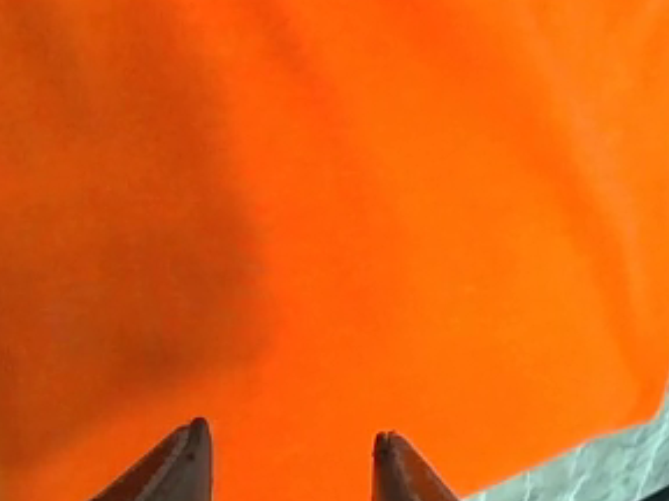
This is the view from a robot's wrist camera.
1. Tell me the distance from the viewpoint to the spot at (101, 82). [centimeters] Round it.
Approximately 18 centimeters.
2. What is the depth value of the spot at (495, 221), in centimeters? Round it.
Somewhere near 24 centimeters.
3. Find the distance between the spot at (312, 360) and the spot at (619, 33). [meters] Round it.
~0.13 meters
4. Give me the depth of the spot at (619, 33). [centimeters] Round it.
Estimated at 26 centimeters.
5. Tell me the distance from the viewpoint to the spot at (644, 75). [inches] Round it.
Maybe 11 inches.
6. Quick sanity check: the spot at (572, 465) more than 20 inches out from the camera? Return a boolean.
False
